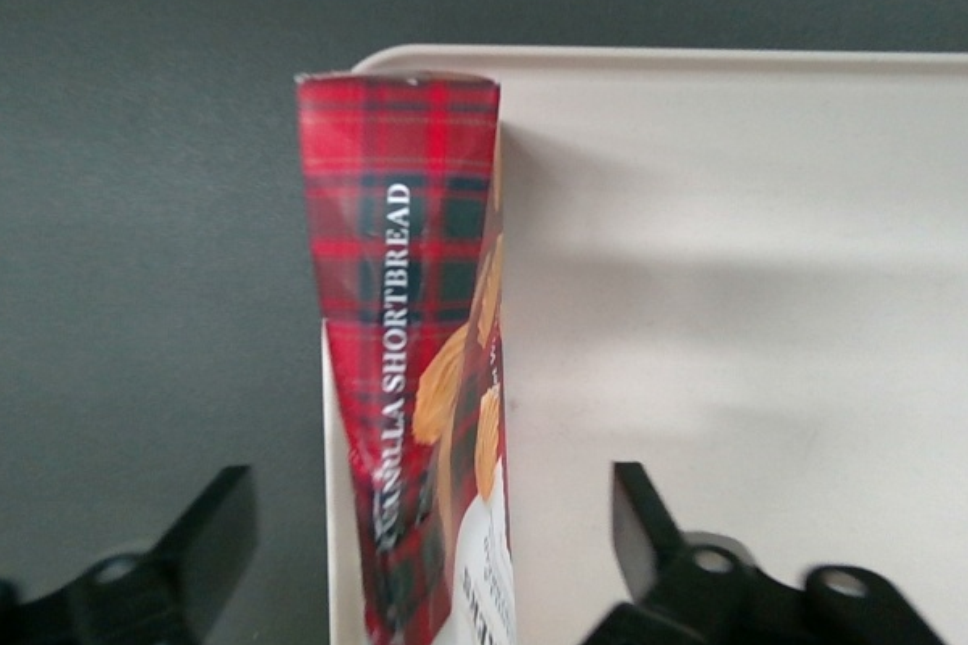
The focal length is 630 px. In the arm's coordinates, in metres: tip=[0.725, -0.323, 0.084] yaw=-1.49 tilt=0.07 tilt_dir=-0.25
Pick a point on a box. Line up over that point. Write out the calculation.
Box: at (415, 410)
Spot straight below the gripper: (429, 471)
Offset right in the image ≈ -0.001 m
Offset up in the image ≈ 0.029 m
Image right, in the arm's axes = (cos(yaw), sin(yaw)) = (cos(-1.49), sin(-1.49)) = (0.081, -0.997)
Image up, in the arm's axes = (-sin(yaw), cos(yaw)) = (0.997, 0.081)
Move = offset right × image right + offset up × image up = -0.001 × (0.081, -0.997) + 0.029 × (0.997, 0.081) = (0.029, 0.003) m
Goal = tip + move = (0.725, -0.323) + (0.029, 0.003) = (0.754, -0.320) m
Distance to move = √(0.029² + 0.003²) = 0.029 m
Lined up to begin with (within 0.02 m)? 0.029 ≥ 0.02, so no
